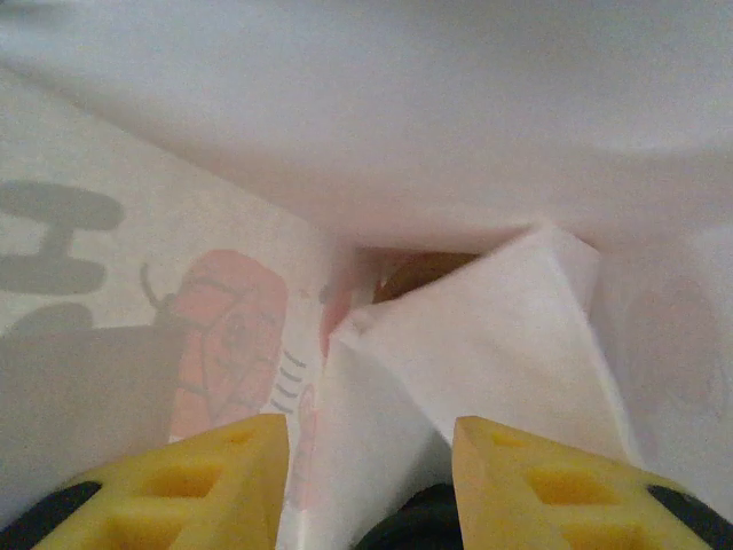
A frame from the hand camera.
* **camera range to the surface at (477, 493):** 76 mm
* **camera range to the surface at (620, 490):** 62 mm
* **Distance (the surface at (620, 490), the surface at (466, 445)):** 26 mm
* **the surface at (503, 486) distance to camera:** 64 mm
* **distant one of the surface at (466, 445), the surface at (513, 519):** the surface at (466, 445)
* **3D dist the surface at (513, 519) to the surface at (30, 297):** 73 mm
